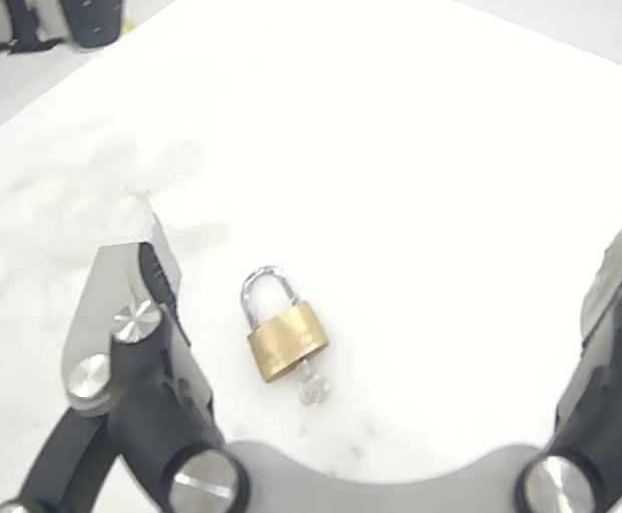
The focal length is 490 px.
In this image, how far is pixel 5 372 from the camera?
387mm

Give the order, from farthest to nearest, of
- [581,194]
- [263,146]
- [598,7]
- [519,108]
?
[598,7]
[263,146]
[519,108]
[581,194]

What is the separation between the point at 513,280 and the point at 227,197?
232mm

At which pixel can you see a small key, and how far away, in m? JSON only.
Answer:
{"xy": [316, 389], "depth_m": 0.319}

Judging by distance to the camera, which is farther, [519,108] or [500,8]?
[500,8]

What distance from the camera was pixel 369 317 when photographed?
0.331 meters

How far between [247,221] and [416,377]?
17.5cm

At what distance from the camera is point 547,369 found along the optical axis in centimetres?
28.7

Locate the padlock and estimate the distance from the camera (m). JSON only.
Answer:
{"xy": [285, 335], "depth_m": 0.326}

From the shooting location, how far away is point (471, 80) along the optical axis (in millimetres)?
399

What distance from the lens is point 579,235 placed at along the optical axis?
12.39 inches

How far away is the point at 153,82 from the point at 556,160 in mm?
402

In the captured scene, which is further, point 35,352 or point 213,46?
point 213,46

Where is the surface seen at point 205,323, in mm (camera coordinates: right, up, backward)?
(-74, -44, -361)

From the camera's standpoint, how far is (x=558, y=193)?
33.2cm

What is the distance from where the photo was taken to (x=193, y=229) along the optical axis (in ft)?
1.316

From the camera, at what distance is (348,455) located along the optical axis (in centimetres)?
29.8

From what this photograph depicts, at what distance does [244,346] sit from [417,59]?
0.292 m

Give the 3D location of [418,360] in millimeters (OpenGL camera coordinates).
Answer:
(67, -63, -311)
